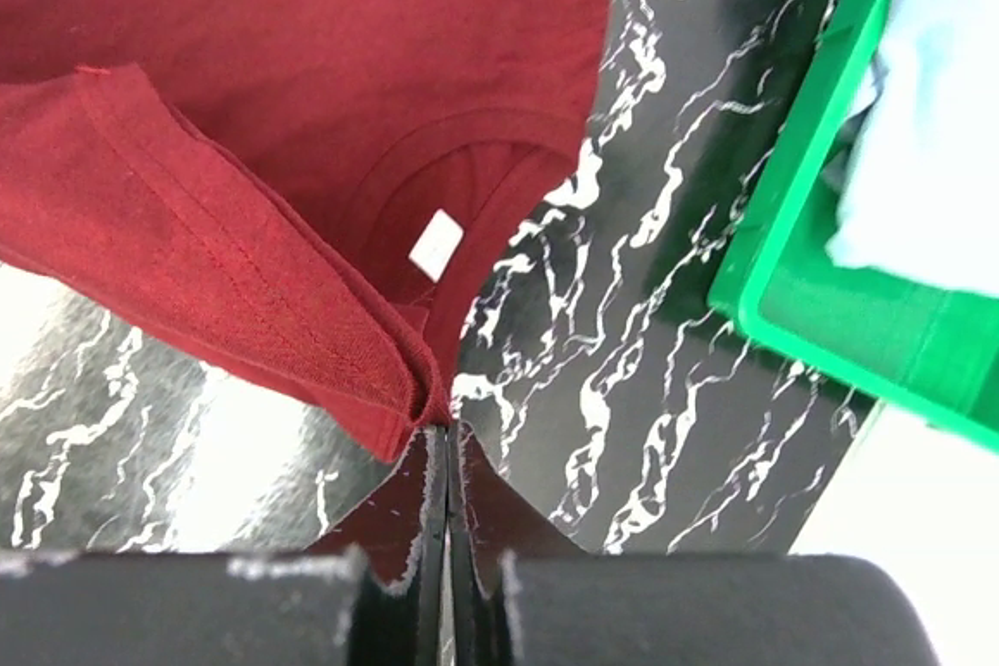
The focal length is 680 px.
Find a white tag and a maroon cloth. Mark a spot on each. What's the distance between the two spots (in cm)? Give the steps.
White tag: pixel (440, 238), depth ≈ 38.9 cm
Maroon cloth: pixel (318, 106), depth ≈ 37.1 cm
Difference across the image ≈ 9.8 cm
Depth difference = 38.9 - 37.1 = 1.8 cm
Distance = √(difference across the image² + depth difference²) = √(9.8² + 1.8²) = 10.0 cm
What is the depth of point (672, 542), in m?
0.45
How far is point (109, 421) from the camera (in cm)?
37.7
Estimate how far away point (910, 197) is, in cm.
36.9
